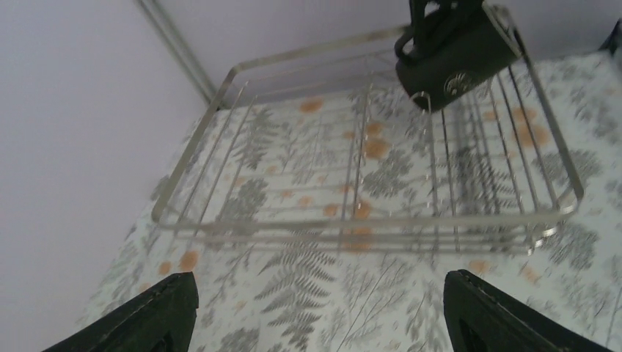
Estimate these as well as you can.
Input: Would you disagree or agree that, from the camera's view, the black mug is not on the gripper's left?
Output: agree
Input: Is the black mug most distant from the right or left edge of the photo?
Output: left
